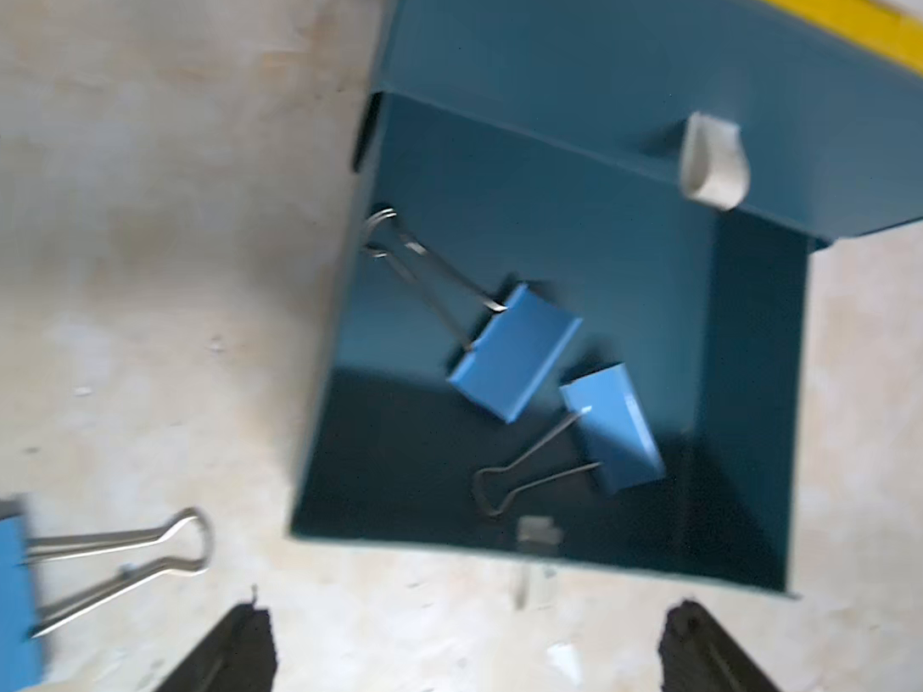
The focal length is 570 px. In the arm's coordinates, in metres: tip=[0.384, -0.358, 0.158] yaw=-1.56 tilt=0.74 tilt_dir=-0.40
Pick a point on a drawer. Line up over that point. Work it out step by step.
Drawer: at (556, 34)
Spot straight below the gripper: (356, 513)
Error right in the image ≈ 0.025 m
Error up in the image ≈ 0.120 m
Image right, in the arm's axes = (cos(yaw), sin(yaw)) = (cos(-1.56), sin(-1.56)) = (0.011, -1.000)
Image up, in the arm's axes = (-sin(yaw), cos(yaw)) = (1.000, 0.011)
Move = error right * image right + error up * image up = 0.025 * (0.011, -1.000) + 0.120 * (1.000, 0.011) = (0.120, -0.024) m
New position = tip + move = (0.384, -0.358) + (0.120, -0.024) = (0.504, -0.382) m
Distance to move = sqrt(0.120^2 + (-0.024)^2) = 0.122 m
Lined up already (within 0.02 m)? 0.122 >= 0.02, so no
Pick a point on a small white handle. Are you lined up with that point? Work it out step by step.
Small white handle: at (715, 175)
Spot straight below the gripper: (356, 513)
Error right in the image ≈ 0.074 m
Error up in the image ≈ 0.094 m
Image right, in the arm's axes = (cos(yaw), sin(yaw)) = (cos(-1.56), sin(-1.56)) = (0.011, -1.000)
Image up, in the arm's axes = (-sin(yaw), cos(yaw)) = (1.000, 0.011)
Move = error right * image right + error up * image up = 0.074 * (0.011, -1.000) + 0.094 * (1.000, 0.011) = (0.095, -0.073) m
New position = tip + move = (0.384, -0.358) + (0.095, -0.073) = (0.479, -0.431) m
Distance to move = sqrt(0.095^2 + (-0.073)^2) = 0.120 m
Lined up (within 0.02 m)? 0.120 >= 0.02, so no
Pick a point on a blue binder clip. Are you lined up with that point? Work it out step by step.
Blue binder clip: at (601, 404)
Spot straight below the gripper: (356, 513)
Error right in the image ≈ 0.107 m
Error up in the image ≈ 0.041 m
Image right, in the arm's axes = (cos(yaw), sin(yaw)) = (cos(-1.56), sin(-1.56)) = (0.011, -1.000)
Image up, in the arm's axes = (-sin(yaw), cos(yaw)) = (1.000, 0.011)
Move = error right * image right + error up * image up = 0.107 * (0.011, -1.000) + 0.041 * (1.000, 0.011) = (0.042, -0.107) m
New position = tip + move = (0.384, -0.358) + (0.042, -0.107) = (0.426, -0.465) m
Distance to move = sqrt(0.042^2 + (-0.107)^2) = 0.115 m
Lined up (within 0.02 m)? 0.115 >= 0.02, so no
